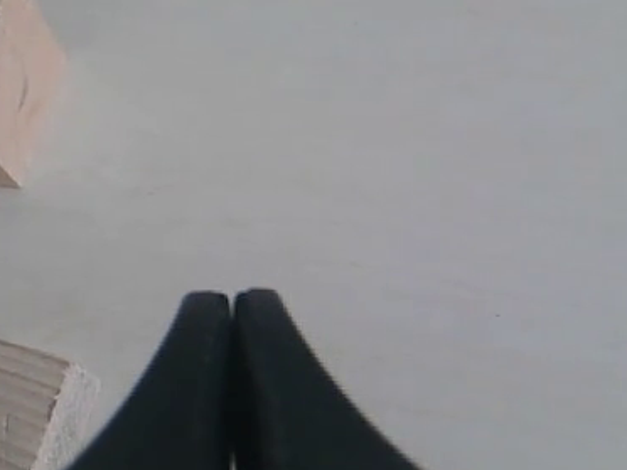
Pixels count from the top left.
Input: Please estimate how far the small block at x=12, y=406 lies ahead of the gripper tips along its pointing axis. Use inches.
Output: Estimated 6.7 inches.
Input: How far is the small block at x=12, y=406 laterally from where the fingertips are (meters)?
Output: I'd say 0.082 meters to the left.
